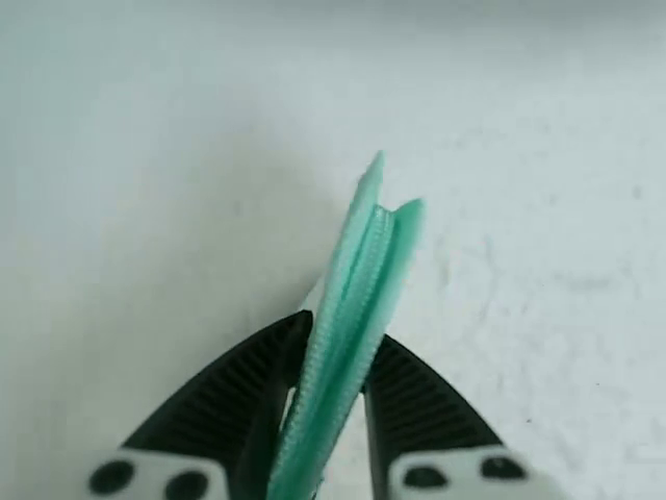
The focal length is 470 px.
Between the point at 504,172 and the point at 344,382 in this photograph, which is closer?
the point at 344,382

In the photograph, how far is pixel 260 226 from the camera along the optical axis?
323 millimetres

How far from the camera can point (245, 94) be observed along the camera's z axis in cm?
34.5

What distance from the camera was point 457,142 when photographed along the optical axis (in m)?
0.310

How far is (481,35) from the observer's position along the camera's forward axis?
0.318 m

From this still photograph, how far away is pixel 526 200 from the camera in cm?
29.6

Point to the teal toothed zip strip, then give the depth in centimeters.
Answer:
(359, 261), 13.1 centimeters

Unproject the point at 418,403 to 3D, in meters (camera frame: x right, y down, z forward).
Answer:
(0.016, 0.033, 0.100)

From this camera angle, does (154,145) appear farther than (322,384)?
Yes

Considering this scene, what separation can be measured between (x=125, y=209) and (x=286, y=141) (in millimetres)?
131

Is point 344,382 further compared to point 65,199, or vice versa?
point 65,199

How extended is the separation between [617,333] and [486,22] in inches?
8.53

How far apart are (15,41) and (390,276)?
43.5cm

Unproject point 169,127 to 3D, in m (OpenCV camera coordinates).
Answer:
(-0.130, -0.092, 0.353)

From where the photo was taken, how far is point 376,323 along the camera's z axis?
127 mm

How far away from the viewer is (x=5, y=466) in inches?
12.48

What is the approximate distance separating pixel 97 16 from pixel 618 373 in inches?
18.04

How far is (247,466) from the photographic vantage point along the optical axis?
0.087 m
